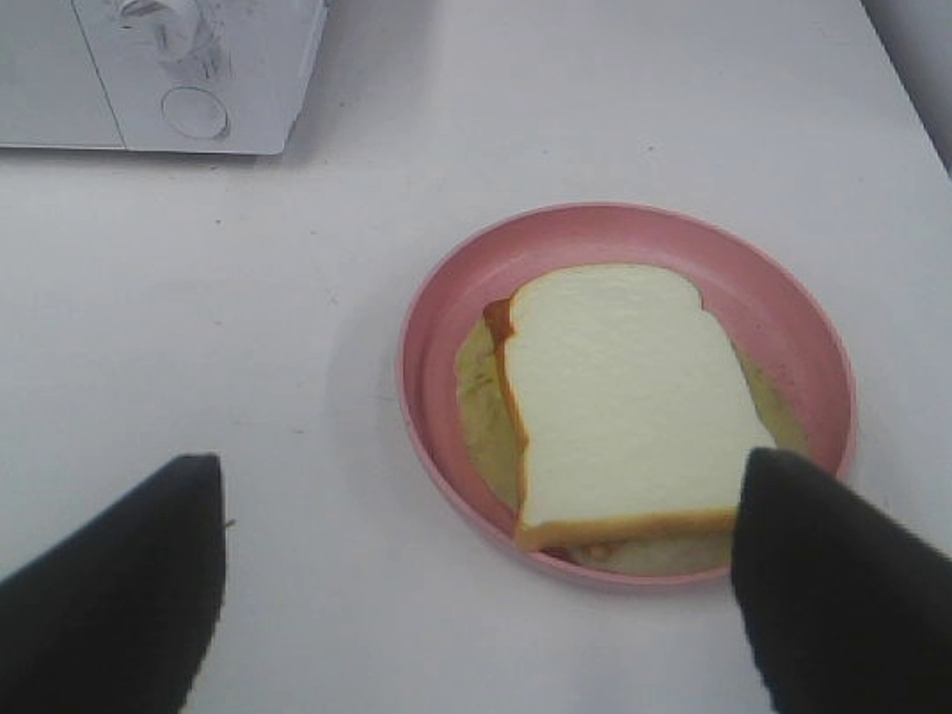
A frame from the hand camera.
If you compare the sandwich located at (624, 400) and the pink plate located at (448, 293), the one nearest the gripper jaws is the sandwich.
